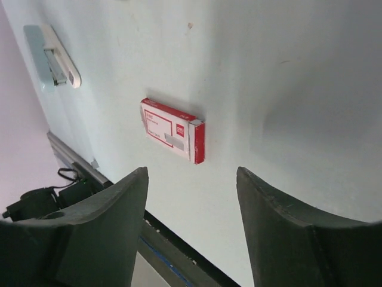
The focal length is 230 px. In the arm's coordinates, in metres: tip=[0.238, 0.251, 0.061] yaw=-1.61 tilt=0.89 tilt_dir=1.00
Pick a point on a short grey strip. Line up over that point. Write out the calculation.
Short grey strip: pixel (175, 142)
Spot straight below the gripper: (230, 150)
Gap right in the picture ≈ -0.052 m
Gap up in the picture ≈ -0.009 m (as if seen from straight overhead; perspective puts the point's pixel above the landing spot)
Picture right, in the arm's axes = (cos(yaw), sin(yaw)) = (cos(-1.61), sin(-1.61)) = (-0.039, -0.999)
Picture up, in the arm's axes = (-sin(yaw), cos(yaw)) = (0.999, -0.039)
Move = gap right * picture right + gap up * picture up = -0.052 * (-0.039, -0.999) + (-0.009) * (0.999, -0.039) = (-0.007, 0.052) m
New position = tip + move = (0.238, 0.251) + (-0.007, 0.052) = (0.231, 0.303) m
Length of the move = sqrt((-0.007)^2 + 0.052^2) = 0.052 m
Lined up before the move (within 0.02 m)? 0.052 >= 0.02, so no
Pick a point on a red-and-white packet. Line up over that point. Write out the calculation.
Red-and-white packet: pixel (173, 130)
Spot straight below the gripper: (230, 150)
Gap right in the picture ≈ -0.053 m
Gap up in the picture ≈ 0.002 m
Picture right, in the arm's axes = (cos(yaw), sin(yaw)) = (cos(-1.61), sin(-1.61)) = (-0.039, -0.999)
Picture up, in the arm's axes = (-sin(yaw), cos(yaw)) = (0.999, -0.039)
Move = gap right * picture right + gap up * picture up = -0.053 * (-0.039, -0.999) + 0.002 * (0.999, -0.039) = (0.004, 0.053) m
New position = tip + move = (0.238, 0.251) + (0.004, 0.053) = (0.242, 0.304) m
Length of the move = sqrt(0.004^2 + 0.053^2) = 0.053 m
Lined up before the move (within 0.02 m)? 0.053 >= 0.02, so no
